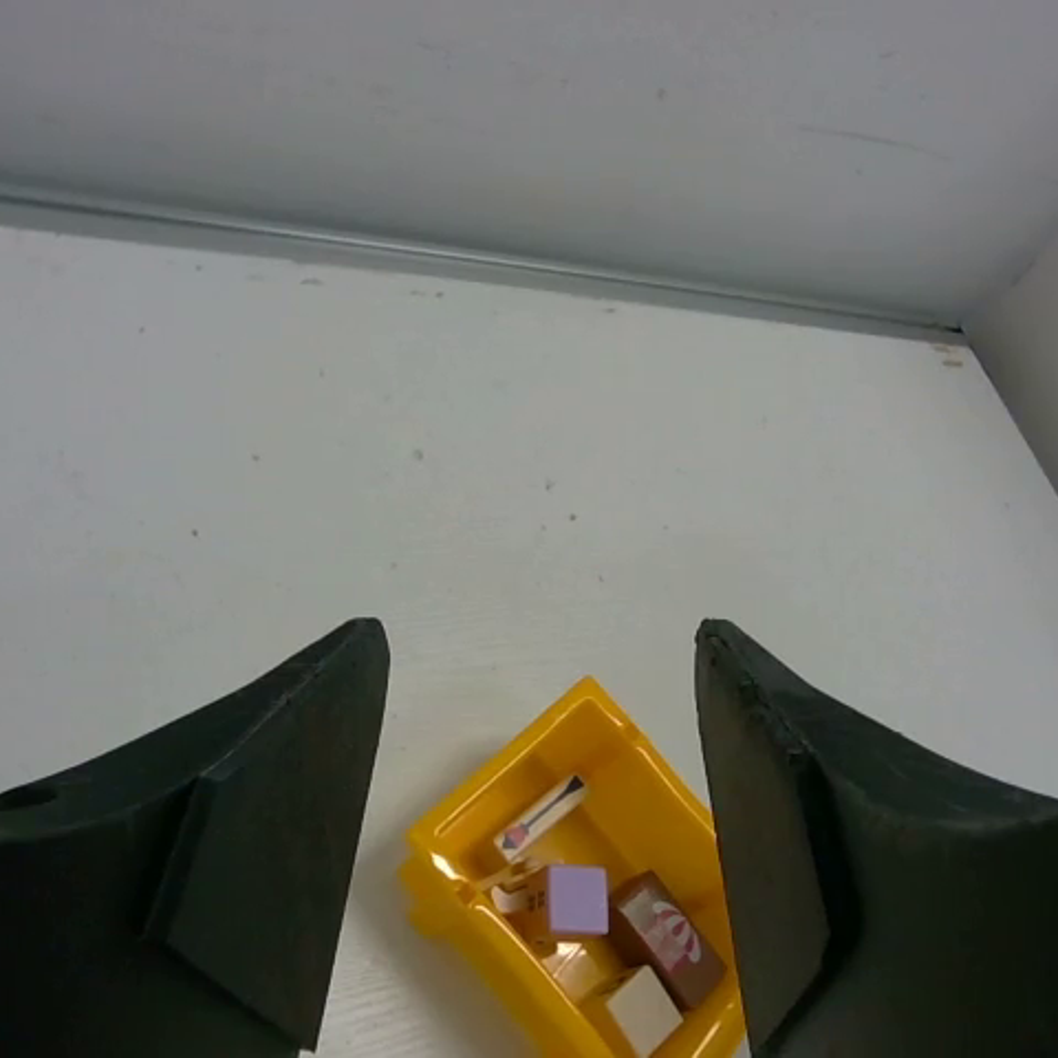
With the gripper camera view in mind, would the purple block seen at column 576, row 891 be narrower than 1 cm?
Answer:
No.
If the purple block seen at column 576, row 891 marks the destination, how far should the yellow bin seen at column 640, row 821 travel left/right, up/down and forward/back as the camera sees it? Use cm.
Answer:
Left: 3.2 cm, down: 2.3 cm and back: 3.0 cm.
